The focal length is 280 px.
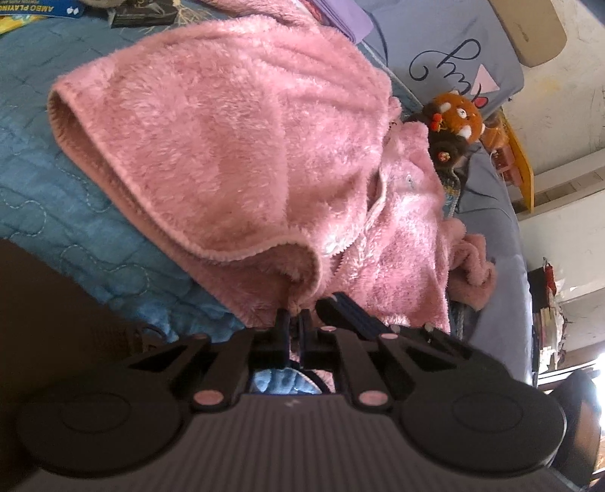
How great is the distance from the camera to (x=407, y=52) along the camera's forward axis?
54.9cm

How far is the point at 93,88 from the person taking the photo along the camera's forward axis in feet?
0.321

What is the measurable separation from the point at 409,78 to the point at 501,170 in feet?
1.438

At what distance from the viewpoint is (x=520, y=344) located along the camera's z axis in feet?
1.283

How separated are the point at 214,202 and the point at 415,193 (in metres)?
0.329

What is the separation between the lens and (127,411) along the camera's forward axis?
1.91 inches

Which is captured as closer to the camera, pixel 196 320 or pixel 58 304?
pixel 58 304

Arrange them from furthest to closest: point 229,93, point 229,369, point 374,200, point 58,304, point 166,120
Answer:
point 374,200 > point 229,93 > point 166,120 > point 58,304 > point 229,369

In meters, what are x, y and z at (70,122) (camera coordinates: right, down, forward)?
(-0.124, -0.071, 0.109)

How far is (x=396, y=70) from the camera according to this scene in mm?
591

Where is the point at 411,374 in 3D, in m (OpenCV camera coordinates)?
(0.032, 0.034, 0.065)

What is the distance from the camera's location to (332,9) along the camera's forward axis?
0.339 meters

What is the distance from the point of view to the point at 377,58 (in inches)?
22.39

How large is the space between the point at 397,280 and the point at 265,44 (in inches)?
10.73

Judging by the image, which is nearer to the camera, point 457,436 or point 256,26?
point 457,436

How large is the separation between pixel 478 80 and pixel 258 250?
0.840m

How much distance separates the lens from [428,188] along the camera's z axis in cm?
44.3

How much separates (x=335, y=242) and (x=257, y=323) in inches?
3.17

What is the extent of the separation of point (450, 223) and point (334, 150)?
0.322 meters

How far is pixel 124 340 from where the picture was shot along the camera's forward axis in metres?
0.123

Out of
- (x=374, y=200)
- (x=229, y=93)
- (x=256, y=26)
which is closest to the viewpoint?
(x=229, y=93)

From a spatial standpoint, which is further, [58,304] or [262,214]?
[262,214]

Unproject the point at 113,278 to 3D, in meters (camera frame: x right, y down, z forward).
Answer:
(-0.094, 0.016, 0.128)
